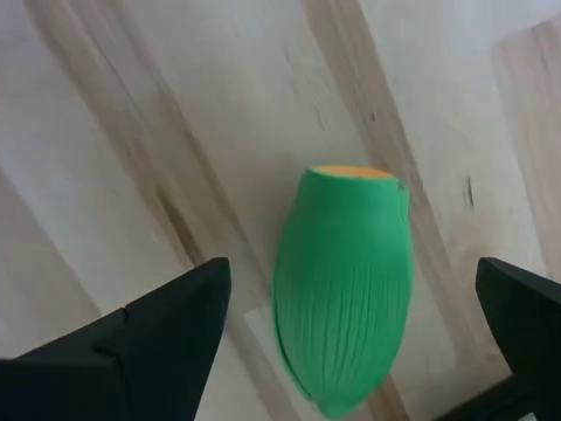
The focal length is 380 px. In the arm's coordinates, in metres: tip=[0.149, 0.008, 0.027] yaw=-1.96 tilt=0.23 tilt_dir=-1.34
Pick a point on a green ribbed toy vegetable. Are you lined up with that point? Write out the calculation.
Green ribbed toy vegetable: pixel (345, 264)
Spot straight below the gripper: (366, 274)
Offset right in the image ≈ -0.006 m
Offset up in the image ≈ 0.004 m
Image right, in the arm's axes = (cos(yaw), sin(yaw)) = (cos(-1.96), sin(-1.96)) = (-0.379, -0.925)
Image up, in the arm's axes = (-sin(yaw), cos(yaw)) = (0.925, -0.379)
Move = offset right × image right + offset up × image up = -0.006 × (-0.379, -0.925) + 0.004 × (0.925, -0.379) = (0.006, 0.004) m
Goal = tip + move = (0.149, 0.008) + (0.006, 0.004) = (0.155, 0.012) m
Length of the move = √(0.006² + 0.004²) = 0.007 m
Lined up (within 0.02 m)? 0.007 < 0.02, so yes
